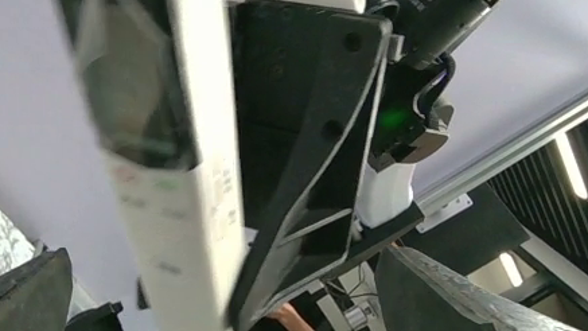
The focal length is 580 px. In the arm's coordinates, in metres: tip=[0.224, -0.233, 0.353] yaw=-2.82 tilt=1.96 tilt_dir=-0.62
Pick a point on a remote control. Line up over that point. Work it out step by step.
Remote control: pixel (164, 167)
Spot straight below the gripper: below the image
Gap right in the image: about -0.028 m
Gap up in the image: about -0.009 m (measured parallel to the ground, though from here the point appears above the landing spot)
Image right, in the arm's axes = (cos(yaw), sin(yaw)) = (cos(-2.82), sin(-2.82)) = (-0.949, -0.316)
Image up, in the arm's axes = (-sin(yaw), cos(yaw)) = (0.316, -0.949)
Move = gap right * image right + gap up * image up = -0.028 * (-0.949, -0.316) + (-0.009) * (0.316, -0.949) = (0.024, 0.017) m
New position = tip + move = (0.224, -0.233) + (0.024, 0.017) = (0.248, -0.216) m
Distance to move = sqrt(0.024^2 + 0.017^2) = 0.029 m
Lined up already (within 0.02 m)? 0.029 >= 0.02, so no
